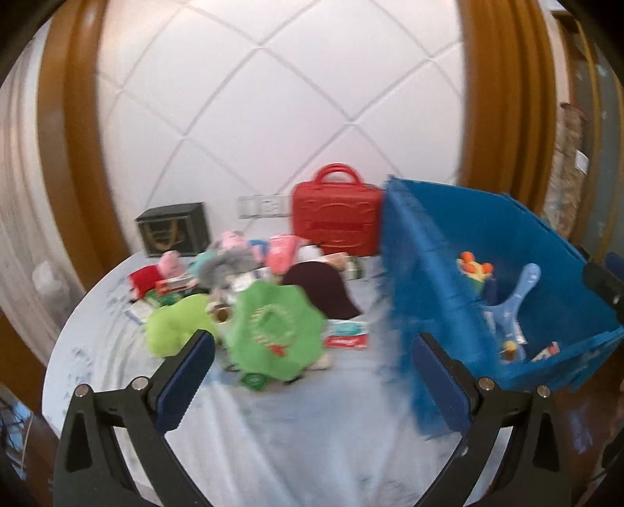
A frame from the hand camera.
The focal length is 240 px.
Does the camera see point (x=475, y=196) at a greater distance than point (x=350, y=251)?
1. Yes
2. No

2.

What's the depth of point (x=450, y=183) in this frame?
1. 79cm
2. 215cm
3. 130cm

1.

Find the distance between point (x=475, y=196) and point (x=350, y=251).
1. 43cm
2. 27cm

1.

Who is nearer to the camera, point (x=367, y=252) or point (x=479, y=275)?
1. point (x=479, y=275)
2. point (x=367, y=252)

1.

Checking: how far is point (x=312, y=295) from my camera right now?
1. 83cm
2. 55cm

2.

